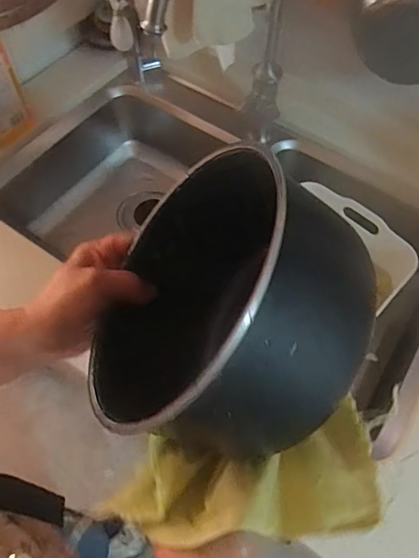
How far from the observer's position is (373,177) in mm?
801

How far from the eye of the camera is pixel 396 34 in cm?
55.9

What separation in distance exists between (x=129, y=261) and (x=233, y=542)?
22.4cm

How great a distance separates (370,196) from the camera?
2.694ft

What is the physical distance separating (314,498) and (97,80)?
0.820 metres

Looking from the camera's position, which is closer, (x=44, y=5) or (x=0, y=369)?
(x=0, y=369)

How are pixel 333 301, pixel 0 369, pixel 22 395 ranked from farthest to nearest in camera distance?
pixel 22 395 > pixel 0 369 > pixel 333 301

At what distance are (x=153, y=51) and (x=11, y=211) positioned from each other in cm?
39.7

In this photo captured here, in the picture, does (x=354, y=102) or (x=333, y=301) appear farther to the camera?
(x=354, y=102)

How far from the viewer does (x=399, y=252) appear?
81.1 centimetres

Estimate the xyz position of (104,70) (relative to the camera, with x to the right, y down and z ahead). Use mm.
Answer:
(-201, -405, 874)

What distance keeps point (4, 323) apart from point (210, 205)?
184 millimetres

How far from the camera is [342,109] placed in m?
0.753

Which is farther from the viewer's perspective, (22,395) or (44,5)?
(22,395)

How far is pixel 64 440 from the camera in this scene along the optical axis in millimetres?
1419

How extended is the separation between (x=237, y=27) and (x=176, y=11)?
0.093 meters

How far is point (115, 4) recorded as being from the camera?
25.65 inches

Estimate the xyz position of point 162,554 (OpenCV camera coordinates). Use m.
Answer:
(-0.028, 0.167, 0.314)

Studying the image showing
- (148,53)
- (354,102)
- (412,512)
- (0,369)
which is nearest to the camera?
(0,369)

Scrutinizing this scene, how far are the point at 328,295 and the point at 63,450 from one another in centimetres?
129.8

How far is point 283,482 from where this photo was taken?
1.000 ft

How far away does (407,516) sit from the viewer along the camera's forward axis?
54.2 cm

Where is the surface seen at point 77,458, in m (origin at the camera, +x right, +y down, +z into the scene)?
(-0.365, 0.490, 1.401)
